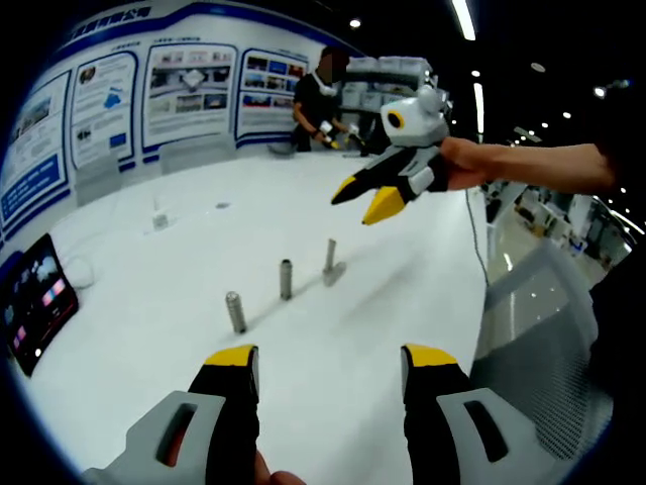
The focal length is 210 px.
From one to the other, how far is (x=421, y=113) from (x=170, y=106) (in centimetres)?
212.2

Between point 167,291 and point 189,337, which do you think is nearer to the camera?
point 189,337

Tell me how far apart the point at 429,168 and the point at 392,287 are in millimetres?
183

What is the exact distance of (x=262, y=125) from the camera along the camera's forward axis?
2099 millimetres

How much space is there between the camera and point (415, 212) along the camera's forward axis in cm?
60.1

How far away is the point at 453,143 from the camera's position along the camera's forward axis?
0.22 m

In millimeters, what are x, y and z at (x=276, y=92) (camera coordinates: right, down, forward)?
(-585, -1793, 1960)

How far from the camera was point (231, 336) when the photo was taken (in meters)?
0.21

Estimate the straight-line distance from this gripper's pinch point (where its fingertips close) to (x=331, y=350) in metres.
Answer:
0.11

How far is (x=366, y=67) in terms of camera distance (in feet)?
5.98

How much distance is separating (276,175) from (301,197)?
257mm

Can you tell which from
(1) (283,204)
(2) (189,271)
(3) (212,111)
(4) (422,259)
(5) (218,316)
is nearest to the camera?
(5) (218,316)

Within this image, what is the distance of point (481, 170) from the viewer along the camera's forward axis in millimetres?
217

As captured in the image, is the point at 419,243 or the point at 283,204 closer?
the point at 419,243

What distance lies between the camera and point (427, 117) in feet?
0.66

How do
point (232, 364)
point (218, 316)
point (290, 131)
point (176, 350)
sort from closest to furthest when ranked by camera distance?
point (232, 364) < point (176, 350) < point (218, 316) < point (290, 131)

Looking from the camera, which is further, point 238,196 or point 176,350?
point 238,196

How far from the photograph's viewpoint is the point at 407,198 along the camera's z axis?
21.6cm

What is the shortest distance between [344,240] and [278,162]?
75.9 cm

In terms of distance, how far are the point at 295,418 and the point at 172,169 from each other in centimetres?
107.4

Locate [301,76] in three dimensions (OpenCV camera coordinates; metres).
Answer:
(-0.318, -2.148, 2.049)

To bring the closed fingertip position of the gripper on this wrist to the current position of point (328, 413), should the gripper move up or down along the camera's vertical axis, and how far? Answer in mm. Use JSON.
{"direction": "down", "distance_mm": 93}

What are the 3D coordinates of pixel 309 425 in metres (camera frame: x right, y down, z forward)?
(-0.015, 0.157, 0.140)

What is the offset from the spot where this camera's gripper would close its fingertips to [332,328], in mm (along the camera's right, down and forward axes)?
(4, 37, 124)

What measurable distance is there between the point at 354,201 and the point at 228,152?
800mm

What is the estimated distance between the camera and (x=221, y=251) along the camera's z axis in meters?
0.34

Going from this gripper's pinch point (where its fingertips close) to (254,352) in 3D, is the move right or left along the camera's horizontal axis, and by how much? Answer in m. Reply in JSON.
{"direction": "left", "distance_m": 0.039}
